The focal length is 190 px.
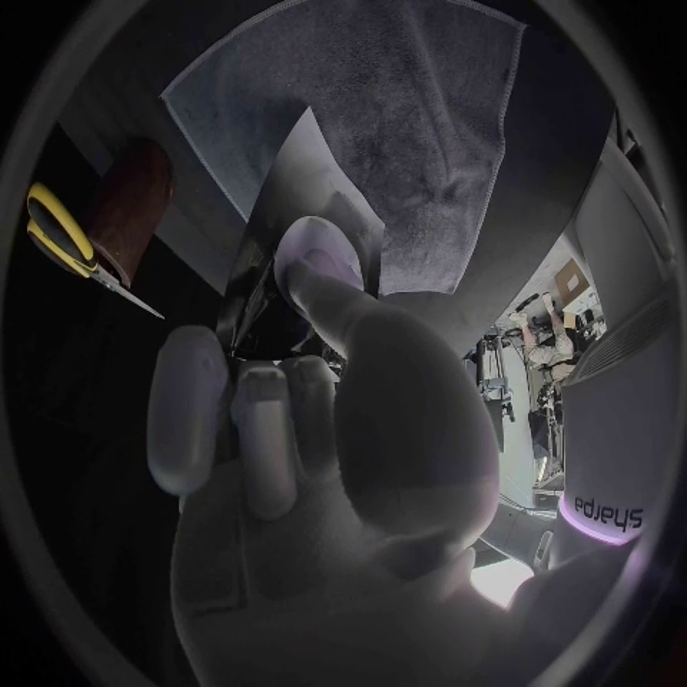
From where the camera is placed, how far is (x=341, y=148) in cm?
13.8

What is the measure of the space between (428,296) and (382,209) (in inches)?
6.98

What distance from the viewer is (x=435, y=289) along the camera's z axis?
11.65 inches

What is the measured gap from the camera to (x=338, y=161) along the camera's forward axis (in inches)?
5.85

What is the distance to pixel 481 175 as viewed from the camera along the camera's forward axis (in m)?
0.13

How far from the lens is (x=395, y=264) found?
26.0cm

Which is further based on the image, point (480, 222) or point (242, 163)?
point (480, 222)

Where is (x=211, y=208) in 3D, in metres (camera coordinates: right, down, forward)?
(-0.154, -0.130, 0.178)

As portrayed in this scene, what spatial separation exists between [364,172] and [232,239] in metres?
0.18

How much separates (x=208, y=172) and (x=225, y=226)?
67mm

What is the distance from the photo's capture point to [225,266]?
0.880 ft

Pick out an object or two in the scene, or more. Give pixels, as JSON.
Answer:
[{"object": "scissors", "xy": [62, 234]}, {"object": "mat", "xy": [417, 129]}, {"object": "brown holder", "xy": [132, 193]}]

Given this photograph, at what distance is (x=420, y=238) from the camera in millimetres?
216

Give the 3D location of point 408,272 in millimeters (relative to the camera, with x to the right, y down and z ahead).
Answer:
(105, -85, 271)

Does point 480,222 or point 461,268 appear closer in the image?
point 480,222

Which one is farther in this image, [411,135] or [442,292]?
[442,292]

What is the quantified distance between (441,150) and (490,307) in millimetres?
301

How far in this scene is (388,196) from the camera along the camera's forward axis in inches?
6.93
